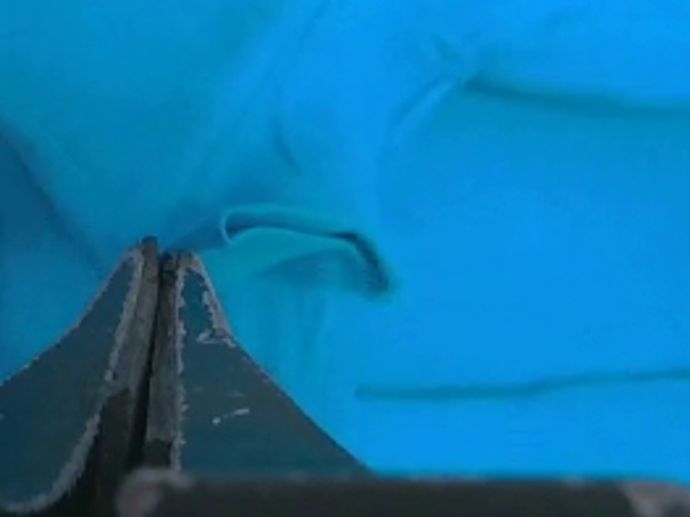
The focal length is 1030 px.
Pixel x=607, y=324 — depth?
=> 42.1 cm
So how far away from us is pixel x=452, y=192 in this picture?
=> 36.2 cm
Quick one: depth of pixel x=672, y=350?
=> 44.8 cm
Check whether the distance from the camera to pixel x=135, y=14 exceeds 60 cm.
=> No
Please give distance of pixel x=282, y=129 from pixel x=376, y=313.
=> 9.0 cm
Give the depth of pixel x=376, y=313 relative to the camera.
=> 35.3 cm
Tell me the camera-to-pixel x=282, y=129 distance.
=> 28.7 cm
